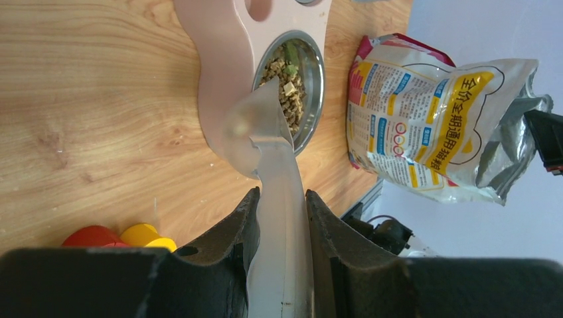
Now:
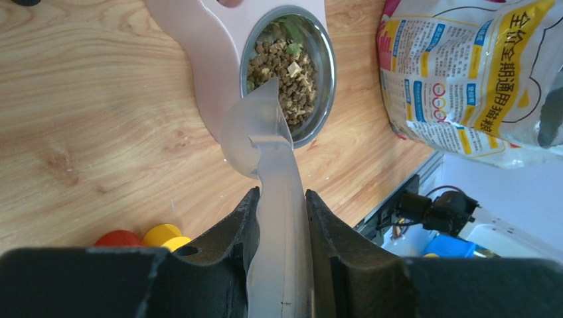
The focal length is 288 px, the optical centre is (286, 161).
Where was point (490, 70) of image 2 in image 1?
[443, 119]
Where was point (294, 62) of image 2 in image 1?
[290, 82]
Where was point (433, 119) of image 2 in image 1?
[392, 153]
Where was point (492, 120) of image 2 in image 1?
[441, 160]
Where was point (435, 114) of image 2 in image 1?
[394, 149]
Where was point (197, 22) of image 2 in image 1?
[224, 27]
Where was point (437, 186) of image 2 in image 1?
[376, 215]
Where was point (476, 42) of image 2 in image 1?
[435, 94]
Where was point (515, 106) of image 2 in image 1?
[460, 151]
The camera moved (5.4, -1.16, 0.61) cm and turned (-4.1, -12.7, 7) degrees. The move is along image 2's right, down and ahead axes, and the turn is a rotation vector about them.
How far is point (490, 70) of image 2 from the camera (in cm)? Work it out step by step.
Same point in image 1: (443, 119)
Lens distortion: small
Without the rotation = (443, 119) rotated by (4.1, 12.7, -7) degrees = (533, 62)
Parallax in x = 533 - 490 = 43 px
Pixels from centre = 533 - 286 = 247 px
Depth = (focal length · move right - pixels from centre · move ahead) / parallax = (288 · 5.4 - 247 · 0.61) / 43 = (1555.2 - 150.67) / 43 = 1404.53 / 43 = 32.7 cm
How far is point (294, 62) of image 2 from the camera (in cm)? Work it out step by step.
Same point in image 1: (290, 82)
Lens distortion: small
Without the rotation = (290, 82) rotated by (4.1, 12.7, -7) degrees = (344, 53)
Parallax in x = 344 - 294 = 50 px
Pixels from centre = 344 - 286 = 58 px
Depth = (focal length · move right - pixels from centre · move ahead) / parallax = (288 · 5.4 - 58 · 0.61) / 50 = (1555.2 - 35.38) / 50 = 1519.82 / 50 = 30.4 cm
